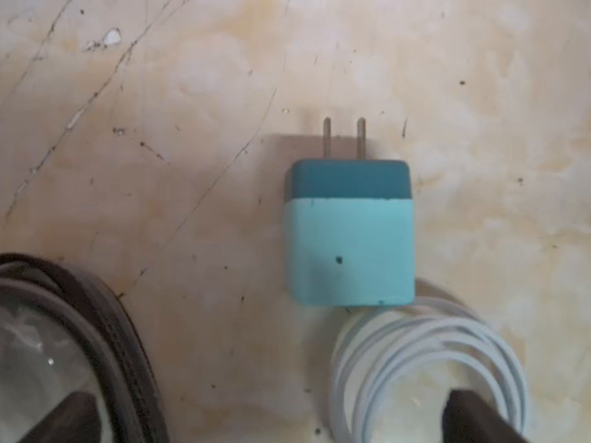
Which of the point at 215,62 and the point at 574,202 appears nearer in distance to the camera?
the point at 215,62

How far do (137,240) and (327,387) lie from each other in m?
0.084

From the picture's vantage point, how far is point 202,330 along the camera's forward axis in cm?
15.5

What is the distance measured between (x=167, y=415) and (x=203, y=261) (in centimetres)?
4.9

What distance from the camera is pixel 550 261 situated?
0.182m

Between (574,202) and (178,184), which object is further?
(574,202)

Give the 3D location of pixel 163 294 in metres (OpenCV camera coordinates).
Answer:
(-0.048, 0.024, 0.154)

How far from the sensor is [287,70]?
16.9 centimetres

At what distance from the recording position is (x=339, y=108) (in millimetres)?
171

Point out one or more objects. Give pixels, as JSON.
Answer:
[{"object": "white cable", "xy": [430, 328]}]

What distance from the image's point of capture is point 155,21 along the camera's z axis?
0.527ft

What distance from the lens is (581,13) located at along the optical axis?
7.72 inches

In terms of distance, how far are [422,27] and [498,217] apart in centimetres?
8.1

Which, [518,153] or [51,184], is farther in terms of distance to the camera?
[518,153]

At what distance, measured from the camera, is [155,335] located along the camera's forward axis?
152 millimetres

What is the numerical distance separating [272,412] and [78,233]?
0.091 m

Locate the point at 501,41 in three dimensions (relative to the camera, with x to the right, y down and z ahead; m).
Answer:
(0.089, -0.074, 0.187)

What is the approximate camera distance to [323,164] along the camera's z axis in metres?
0.141
